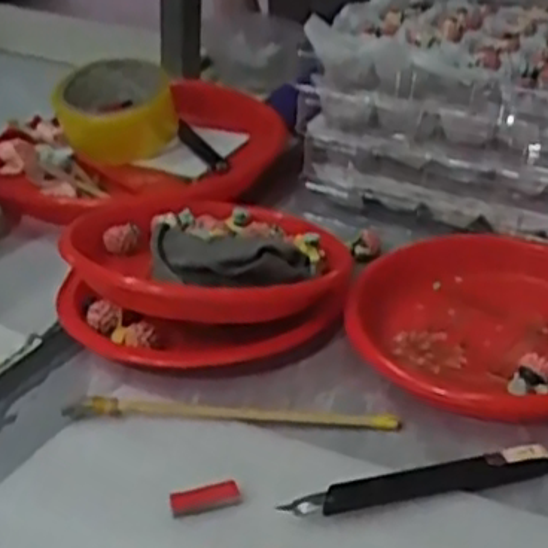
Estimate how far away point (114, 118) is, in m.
0.75
